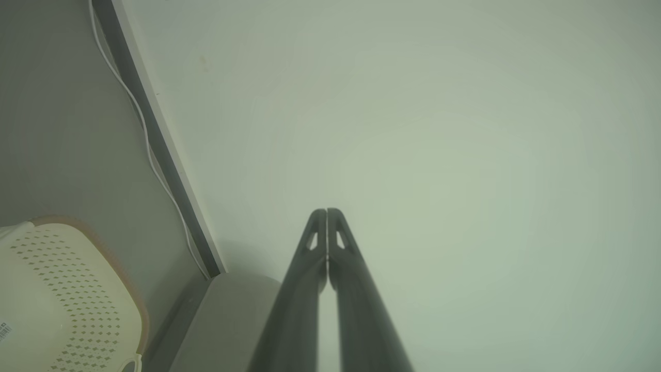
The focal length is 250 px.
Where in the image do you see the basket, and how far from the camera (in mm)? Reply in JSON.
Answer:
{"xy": [62, 290], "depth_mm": 387}

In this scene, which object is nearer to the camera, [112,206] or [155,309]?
[112,206]

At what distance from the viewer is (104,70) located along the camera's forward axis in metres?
0.525

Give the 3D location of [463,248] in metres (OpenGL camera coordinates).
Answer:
(0.427, -0.169, -0.810)

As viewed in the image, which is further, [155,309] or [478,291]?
[478,291]

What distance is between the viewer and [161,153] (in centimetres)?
67.2

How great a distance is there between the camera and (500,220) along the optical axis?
2.448ft

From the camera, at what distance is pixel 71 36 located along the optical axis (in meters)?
0.450

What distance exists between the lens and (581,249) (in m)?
0.782

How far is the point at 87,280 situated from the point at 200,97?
1.460ft

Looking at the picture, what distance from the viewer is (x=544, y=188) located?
2.247 ft

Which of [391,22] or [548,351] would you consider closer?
[391,22]

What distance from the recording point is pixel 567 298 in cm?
89.9

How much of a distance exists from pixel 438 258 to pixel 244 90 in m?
0.770

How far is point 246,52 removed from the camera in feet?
1.801

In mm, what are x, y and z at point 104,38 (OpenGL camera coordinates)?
(-510, 353, -520)

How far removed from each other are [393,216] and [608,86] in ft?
1.946

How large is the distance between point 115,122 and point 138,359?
0.504 metres
